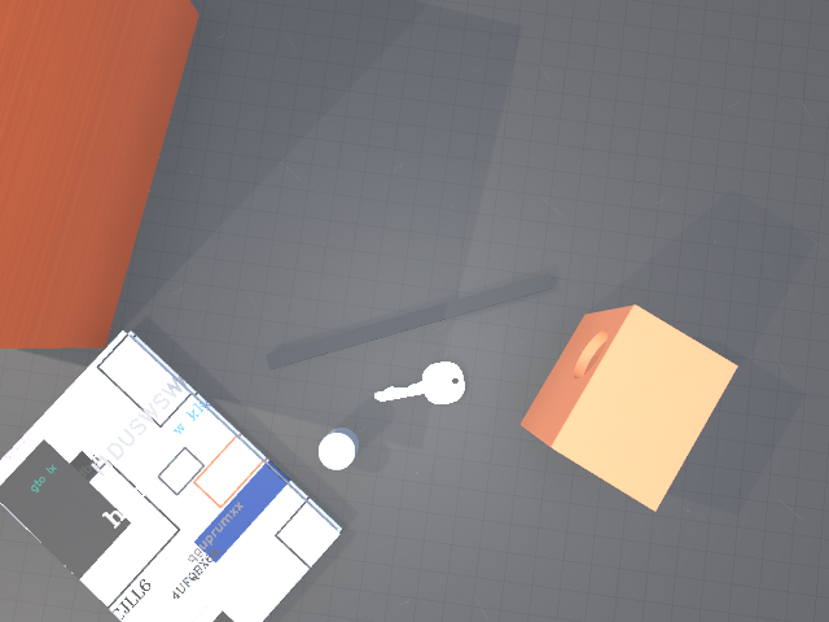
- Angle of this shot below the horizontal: 86 deg
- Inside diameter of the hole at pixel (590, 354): 1.1 in
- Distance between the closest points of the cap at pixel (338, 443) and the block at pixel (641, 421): 3.8 in
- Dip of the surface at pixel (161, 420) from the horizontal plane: 0 deg
